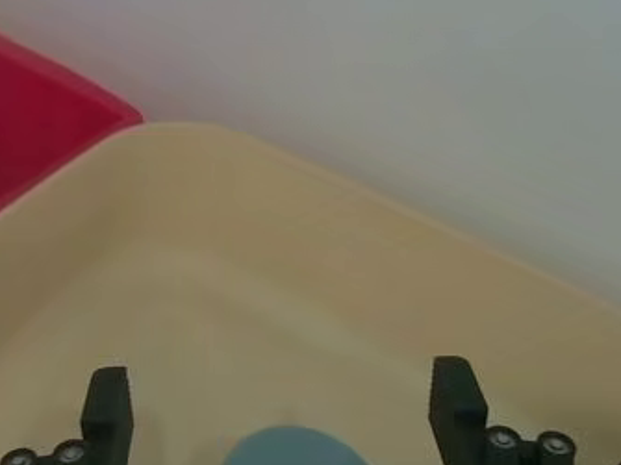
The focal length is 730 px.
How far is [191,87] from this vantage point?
379 millimetres

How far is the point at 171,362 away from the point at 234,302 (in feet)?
0.15

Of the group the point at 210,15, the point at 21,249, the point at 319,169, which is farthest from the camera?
the point at 210,15

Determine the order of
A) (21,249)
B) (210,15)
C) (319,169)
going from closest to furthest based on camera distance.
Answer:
(21,249) → (319,169) → (210,15)

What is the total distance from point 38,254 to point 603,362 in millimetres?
231

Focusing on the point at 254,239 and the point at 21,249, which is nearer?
the point at 21,249

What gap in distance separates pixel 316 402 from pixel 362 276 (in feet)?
0.19

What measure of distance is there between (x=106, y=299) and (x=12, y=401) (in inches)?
2.41

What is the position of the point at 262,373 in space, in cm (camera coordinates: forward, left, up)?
(31.4, 2.1, -6.0)

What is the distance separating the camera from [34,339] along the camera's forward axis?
0.29 m

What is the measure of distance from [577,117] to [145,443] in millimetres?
218

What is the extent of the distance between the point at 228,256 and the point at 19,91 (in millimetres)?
126

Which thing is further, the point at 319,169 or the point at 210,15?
the point at 210,15

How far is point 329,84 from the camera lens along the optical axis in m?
0.35

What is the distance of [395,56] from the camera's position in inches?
12.92

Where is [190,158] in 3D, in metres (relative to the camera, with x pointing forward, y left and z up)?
(0.324, 0.054, 0.033)

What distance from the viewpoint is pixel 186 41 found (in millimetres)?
367

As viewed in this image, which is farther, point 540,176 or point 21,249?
point 540,176

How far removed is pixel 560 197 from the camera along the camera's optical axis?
1.084 feet

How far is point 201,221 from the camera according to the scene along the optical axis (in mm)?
342

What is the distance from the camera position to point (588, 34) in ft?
0.96

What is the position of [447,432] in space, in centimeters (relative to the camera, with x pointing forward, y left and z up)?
(16.1, -2.9, -4.3)

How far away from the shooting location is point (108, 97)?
12.78 inches
